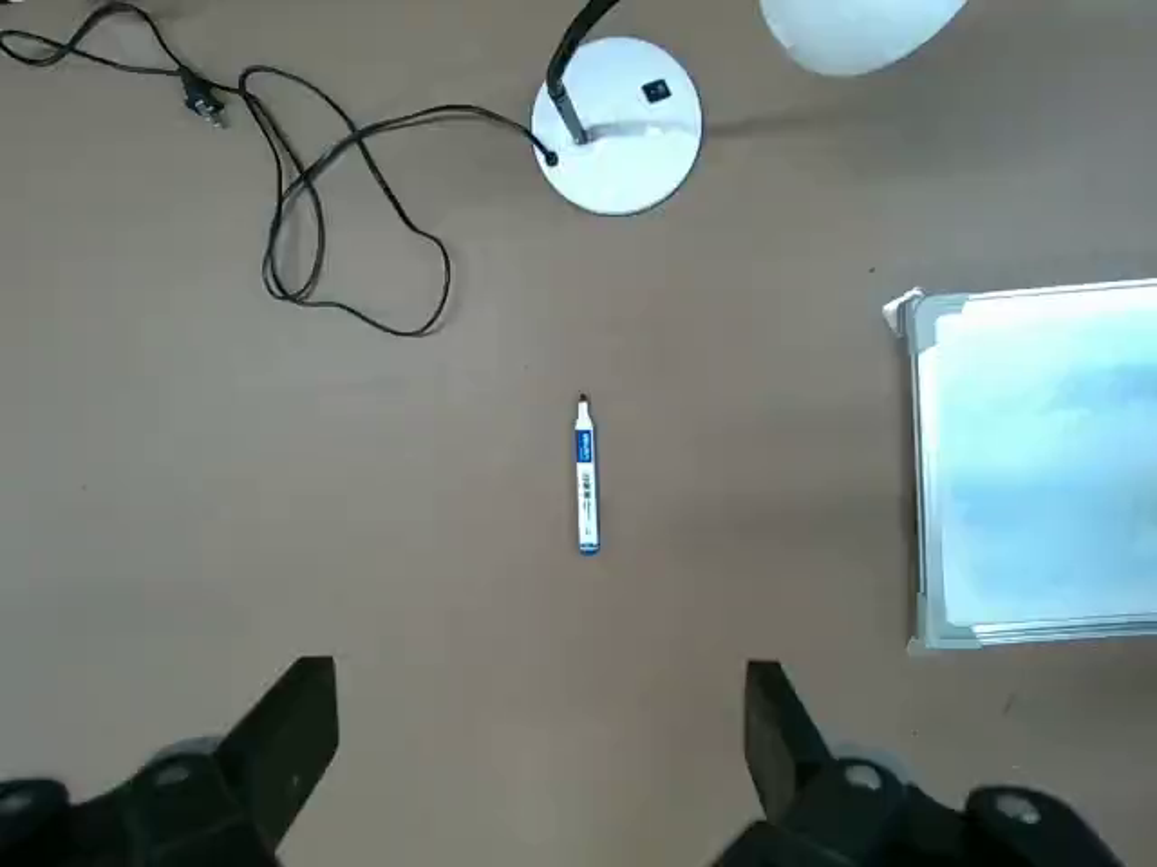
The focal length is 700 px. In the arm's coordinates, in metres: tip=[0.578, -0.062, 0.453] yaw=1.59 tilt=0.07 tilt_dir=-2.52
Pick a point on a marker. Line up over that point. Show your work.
Marker: pixel (584, 472)
Going straight down, the gripper lands at: (601, 465)
Gap right in the picture ≈ -0.015 m
Gap up in the picture ≈ -0.005 m
Picture right, in the arm's axes = (cos(yaw), sin(yaw)) = (cos(1.59), sin(1.59)) = (-0.019, 1.000)
Picture up, in the arm's axes = (-sin(yaw), cos(yaw)) = (-1.000, -0.019)
Move = gap right · picture right + gap up · picture up = -0.015 · (-0.019, 1.000) + (-0.005) · (-1.000, -0.019) = (0.005, -0.015) m
Goal = tip + move = (0.578, -0.062) + (0.005, -0.015) = (0.583, -0.077) m
Length of the move = √(0.005² + (-0.015)²) = 0.016 m
Lined up to begin with (within 0.02 m)? 0.016 < 0.02, so yes
